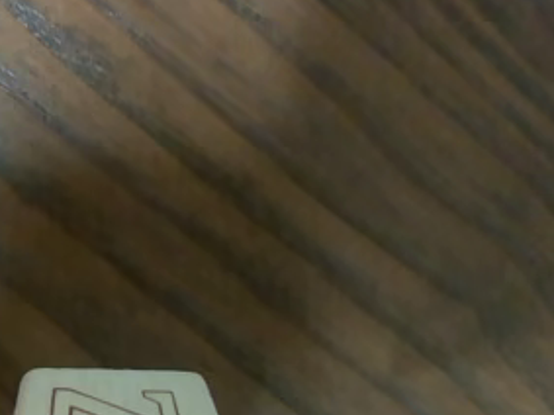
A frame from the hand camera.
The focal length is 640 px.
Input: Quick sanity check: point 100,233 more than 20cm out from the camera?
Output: no
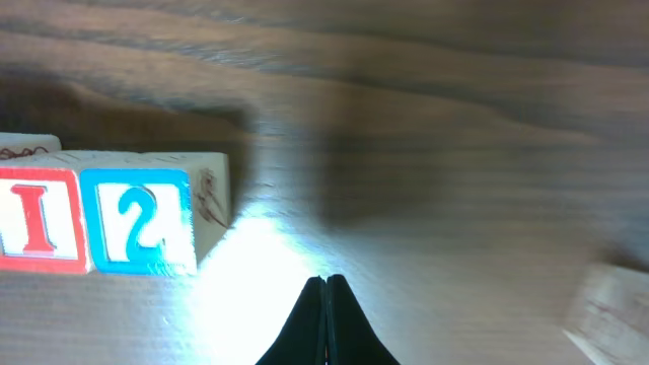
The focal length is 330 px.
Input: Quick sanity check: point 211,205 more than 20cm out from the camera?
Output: no
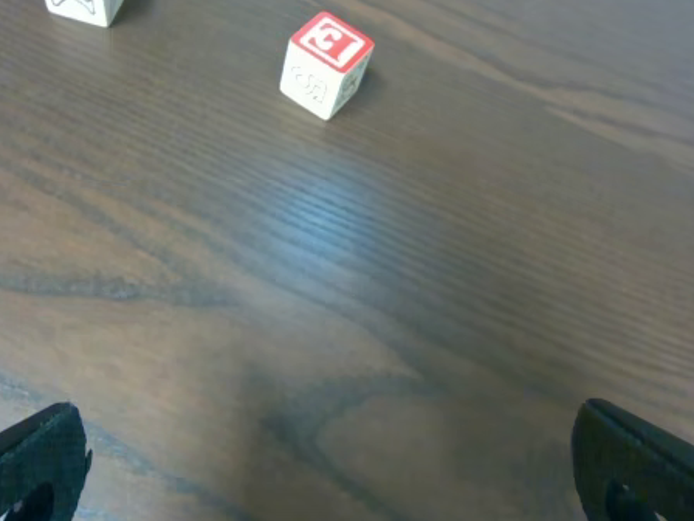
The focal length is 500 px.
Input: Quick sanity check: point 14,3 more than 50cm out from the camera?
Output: no
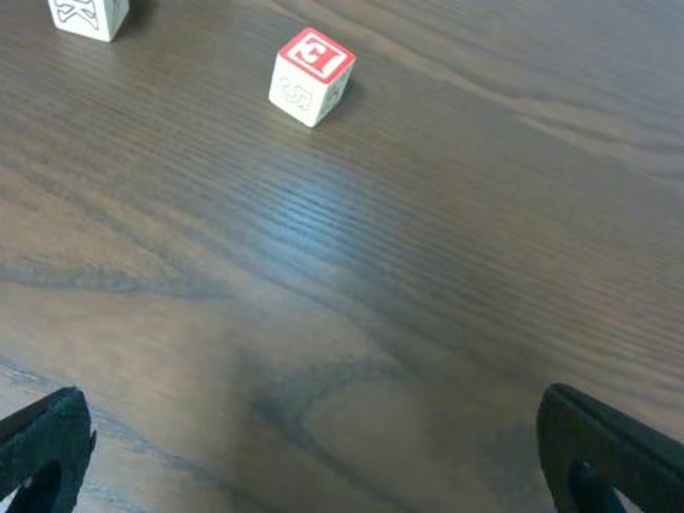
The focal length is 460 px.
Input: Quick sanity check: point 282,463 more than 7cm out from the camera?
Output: yes
